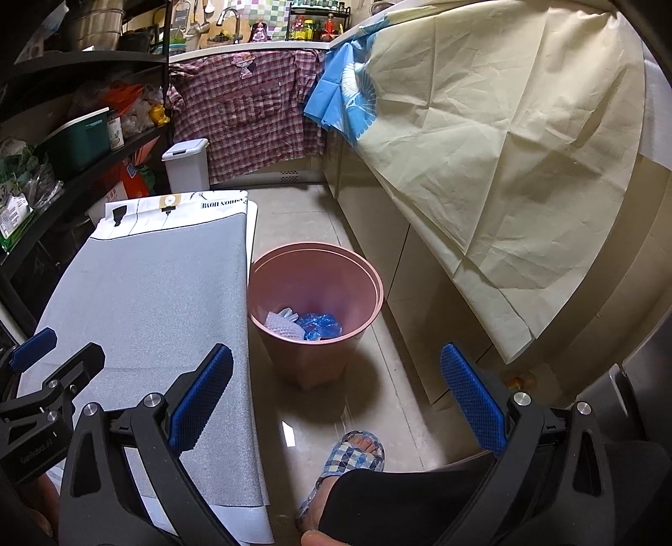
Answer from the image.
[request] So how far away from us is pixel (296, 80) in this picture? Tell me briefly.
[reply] Measured from the camera, pixel (296, 80) is 0.956 meters away.
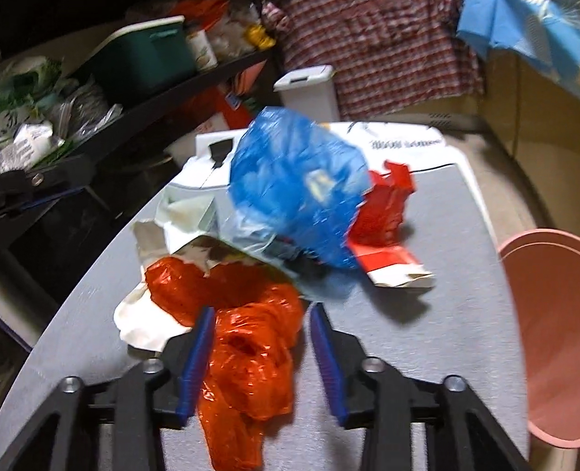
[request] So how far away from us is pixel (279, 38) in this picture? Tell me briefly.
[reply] Measured from the camera, pixel (279, 38) is 0.951 meters away.
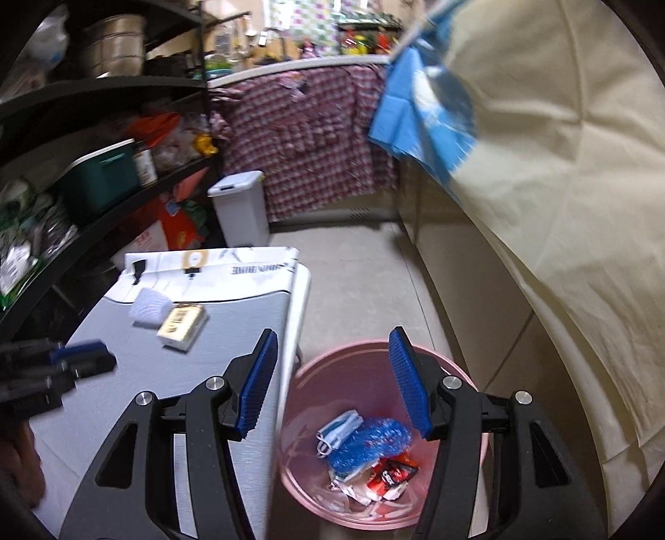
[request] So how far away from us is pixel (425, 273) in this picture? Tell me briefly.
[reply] Measured from the camera, pixel (425, 273) is 0.911 meters away.
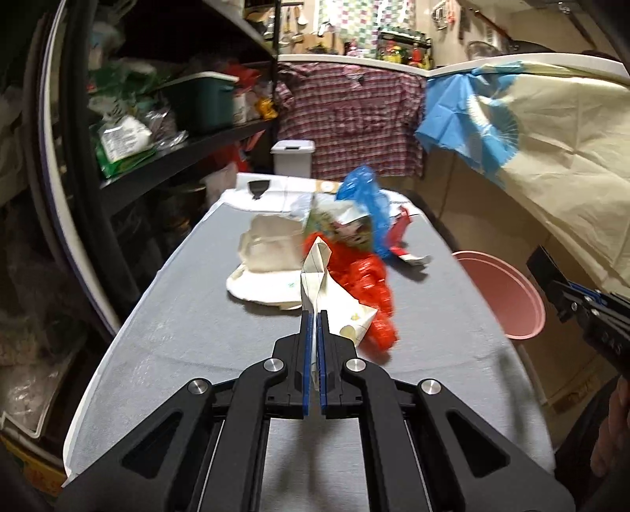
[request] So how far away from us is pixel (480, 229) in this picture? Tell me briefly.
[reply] Measured from the camera, pixel (480, 229) is 0.696 meters away.
